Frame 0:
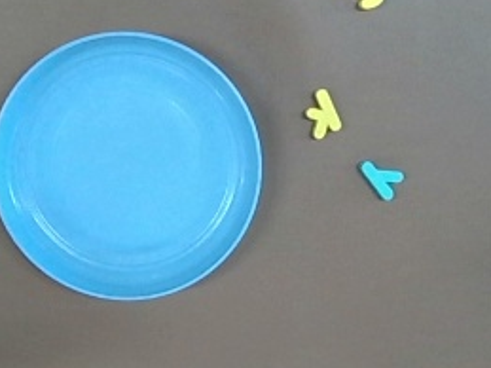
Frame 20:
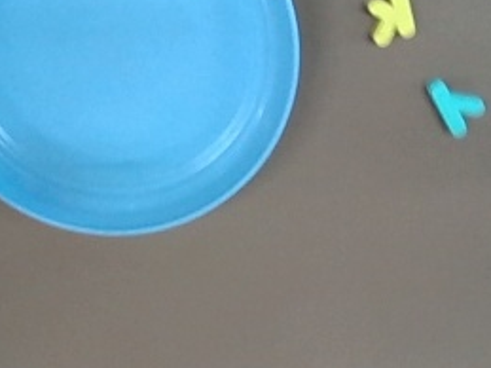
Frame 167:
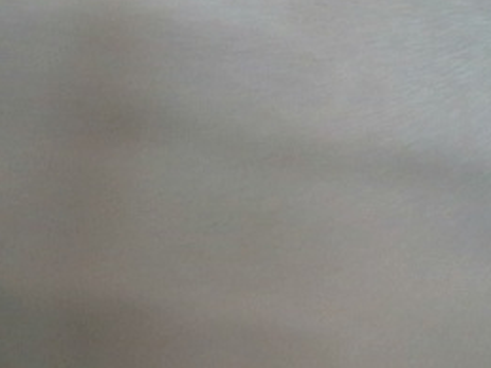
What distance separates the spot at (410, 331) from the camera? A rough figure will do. It's about 8 inches away.
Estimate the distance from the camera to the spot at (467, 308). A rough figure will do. The camera is 8 inches from the spot at (467, 308).
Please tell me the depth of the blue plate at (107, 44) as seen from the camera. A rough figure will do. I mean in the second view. About 15 inches.
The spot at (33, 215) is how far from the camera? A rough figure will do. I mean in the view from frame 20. Approximately 16 inches.
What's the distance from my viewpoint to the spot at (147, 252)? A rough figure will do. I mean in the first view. Somewhere near 22 inches.
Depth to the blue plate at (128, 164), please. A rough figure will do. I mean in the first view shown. The blue plate at (128, 164) sits about 22 inches away.
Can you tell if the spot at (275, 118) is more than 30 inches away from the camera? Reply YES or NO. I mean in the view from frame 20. NO
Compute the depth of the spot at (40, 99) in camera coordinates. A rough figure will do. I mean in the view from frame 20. About 16 inches.
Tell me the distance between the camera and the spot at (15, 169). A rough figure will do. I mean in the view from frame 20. Somewhere near 16 inches.
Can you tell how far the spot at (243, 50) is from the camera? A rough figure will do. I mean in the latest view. I'd say 8 inches.
